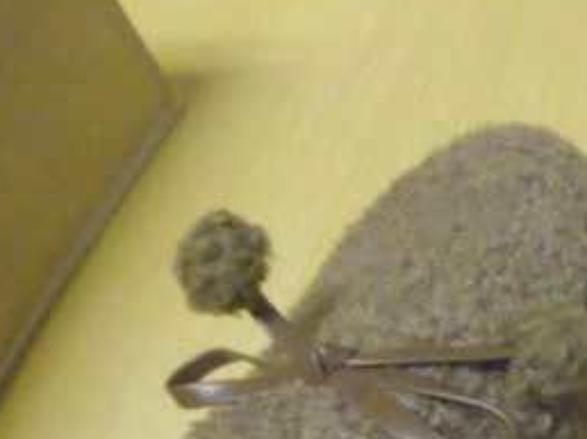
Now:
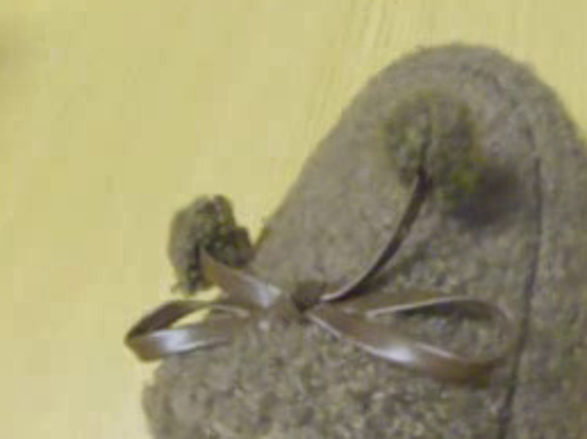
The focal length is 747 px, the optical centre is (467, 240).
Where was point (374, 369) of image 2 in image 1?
moved
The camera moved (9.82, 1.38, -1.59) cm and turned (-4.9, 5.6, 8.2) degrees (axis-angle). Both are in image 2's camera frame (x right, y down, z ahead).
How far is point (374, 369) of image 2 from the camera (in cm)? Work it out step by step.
In image 1: it moved, so can't triangulate
Depth ≈ 13.5 cm
